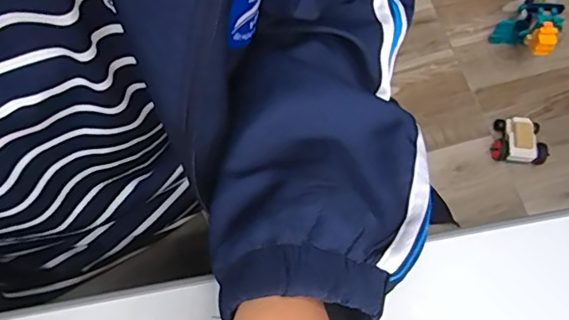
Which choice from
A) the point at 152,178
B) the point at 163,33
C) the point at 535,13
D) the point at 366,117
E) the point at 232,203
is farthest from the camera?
the point at 535,13

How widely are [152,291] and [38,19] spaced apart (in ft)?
0.49

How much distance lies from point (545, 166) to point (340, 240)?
855 millimetres

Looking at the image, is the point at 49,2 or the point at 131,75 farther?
the point at 131,75

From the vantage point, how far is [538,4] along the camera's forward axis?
994mm

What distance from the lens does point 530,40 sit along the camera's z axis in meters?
0.99

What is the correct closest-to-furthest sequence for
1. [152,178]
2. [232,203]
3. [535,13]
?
[232,203]
[152,178]
[535,13]

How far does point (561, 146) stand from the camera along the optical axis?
0.98m

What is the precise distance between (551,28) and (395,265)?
0.87 metres

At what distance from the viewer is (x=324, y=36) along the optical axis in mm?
344

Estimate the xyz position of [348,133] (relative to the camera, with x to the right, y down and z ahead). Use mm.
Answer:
(35, -14, 296)

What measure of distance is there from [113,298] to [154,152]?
0.09 metres

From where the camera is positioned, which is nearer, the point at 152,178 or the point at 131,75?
the point at 131,75

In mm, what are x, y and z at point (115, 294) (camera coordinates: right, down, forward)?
(-93, 74, 288)

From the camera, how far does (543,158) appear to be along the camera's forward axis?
3.123ft

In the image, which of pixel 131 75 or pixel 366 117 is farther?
pixel 366 117

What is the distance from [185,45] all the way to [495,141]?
0.90m

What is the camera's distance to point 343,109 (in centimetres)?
30.0

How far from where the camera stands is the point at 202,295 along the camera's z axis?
0.28m

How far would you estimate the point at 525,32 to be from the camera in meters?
1.01

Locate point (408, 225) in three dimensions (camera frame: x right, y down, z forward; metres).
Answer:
(0.062, 0.033, 0.263)

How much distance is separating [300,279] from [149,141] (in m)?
0.13

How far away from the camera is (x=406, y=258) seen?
0.822 ft
